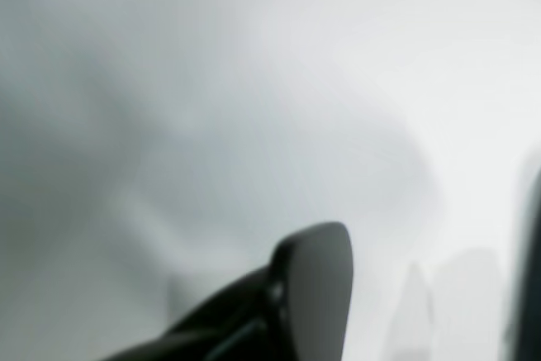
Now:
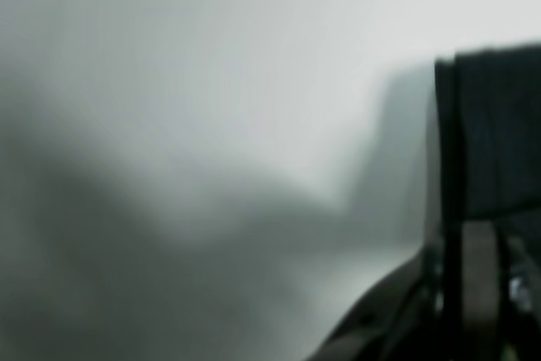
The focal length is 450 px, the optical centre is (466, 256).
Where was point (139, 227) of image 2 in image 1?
out of view
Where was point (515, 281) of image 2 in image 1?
on the gripper
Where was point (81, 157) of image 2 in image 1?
out of view
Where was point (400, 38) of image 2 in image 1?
out of view
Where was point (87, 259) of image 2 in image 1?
out of view
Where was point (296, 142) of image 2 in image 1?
out of view
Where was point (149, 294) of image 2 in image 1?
out of view
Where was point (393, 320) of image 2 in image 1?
on the gripper
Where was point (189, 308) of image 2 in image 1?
out of view
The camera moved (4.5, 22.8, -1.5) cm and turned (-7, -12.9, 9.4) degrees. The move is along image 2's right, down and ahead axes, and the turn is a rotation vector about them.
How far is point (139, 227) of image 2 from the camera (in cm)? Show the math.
Same point in image 1: out of view, so can't triangulate
Depth by eye ≈ 26.4 cm
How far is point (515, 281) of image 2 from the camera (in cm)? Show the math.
Same point in image 1: it moves with the camera, so can't triangulate
Depth by eye ≈ 9.6 cm
